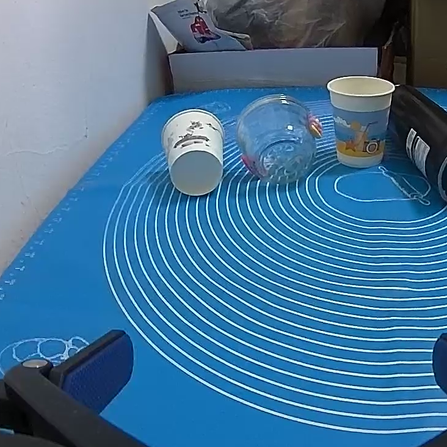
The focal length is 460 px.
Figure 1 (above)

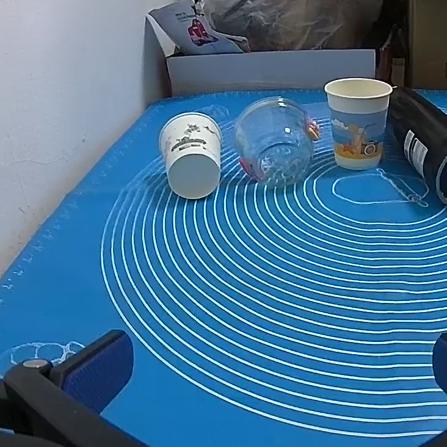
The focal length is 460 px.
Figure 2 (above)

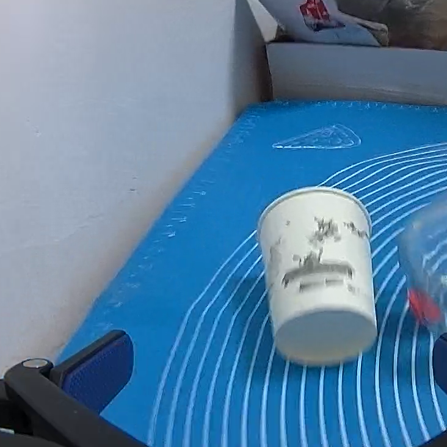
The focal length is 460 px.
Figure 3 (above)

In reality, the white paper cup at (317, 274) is 2 inches wide.
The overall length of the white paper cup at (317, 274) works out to 4 inches.
